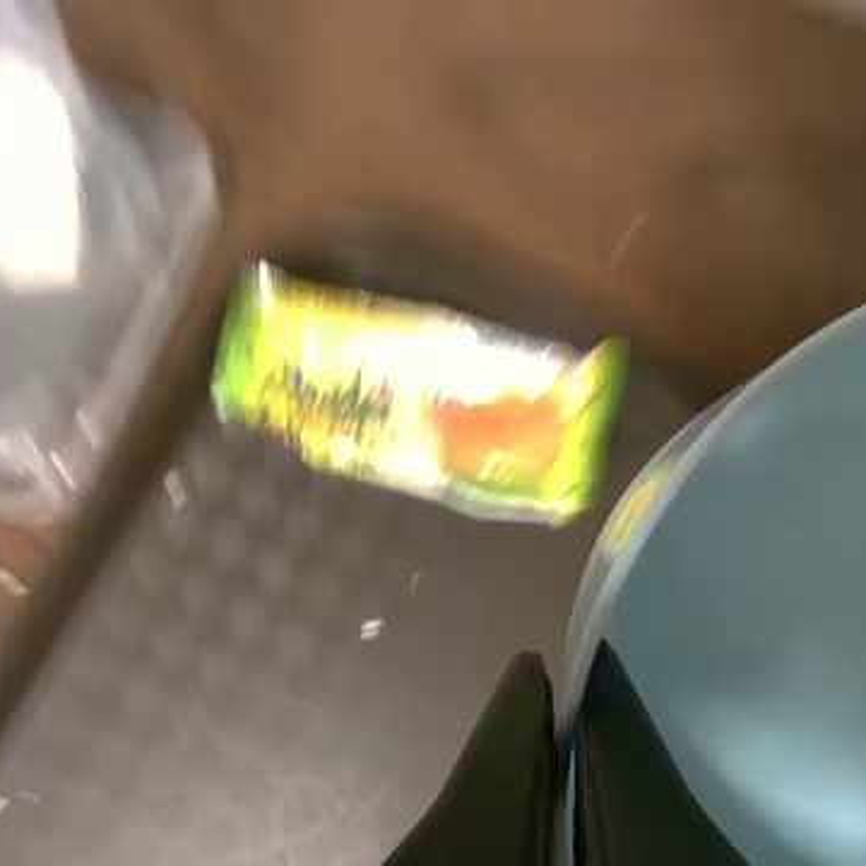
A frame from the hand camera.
Q1. Give me the depth of the yellow-green snack wrapper.
(1) 10 inches
(2) 6 inches
A1. 1

Q2. Please estimate the real-world length of the yellow-green snack wrapper, taking its longest visible dimension.
(1) 5 inches
(2) 3 inches
A2. 1

Q3. Test: the yellow-green snack wrapper width greater than 1 inch?
(1) Yes
(2) No
A3. 1

